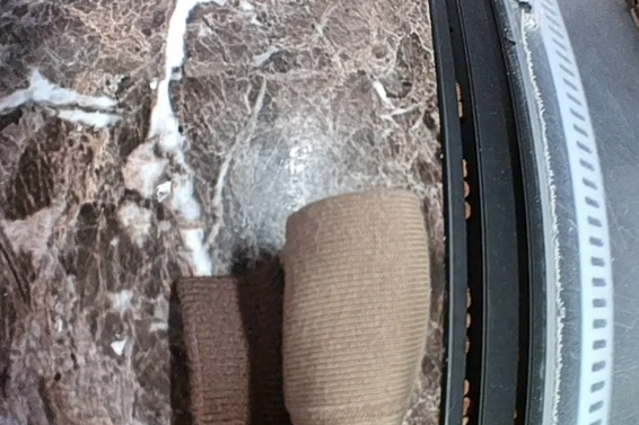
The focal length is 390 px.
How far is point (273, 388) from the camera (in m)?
0.092
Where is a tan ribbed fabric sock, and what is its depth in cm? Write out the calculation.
Position in the image: (357, 248)
Edge pixels: (283, 350), (422, 350)
Span in the image = 422 - 283 = 139 px
True span ~ 3.0 cm
Depth = focal length * true span / span in the image = 390 * 3.0 / 139 = 8.4 cm
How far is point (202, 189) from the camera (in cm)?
9.7
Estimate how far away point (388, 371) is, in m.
0.075
